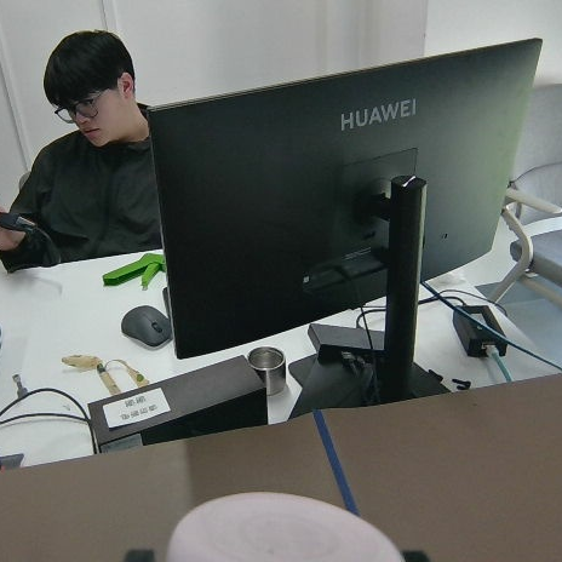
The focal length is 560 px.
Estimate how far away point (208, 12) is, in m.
2.183
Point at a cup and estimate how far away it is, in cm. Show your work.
Location: (264, 359)
Opposite edges: (259, 347), (283, 388)
Span in the image = √((283 - 259)² + (388 - 347)²) = 48 px
Physical span ≈ 6.8 cm
Depth = focal length × physical span / span in the image = 560 × 6.8 / 48 = 79.3 cm
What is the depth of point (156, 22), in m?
2.168
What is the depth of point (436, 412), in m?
0.627
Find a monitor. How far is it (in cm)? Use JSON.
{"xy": [277, 175], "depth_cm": 61.8}
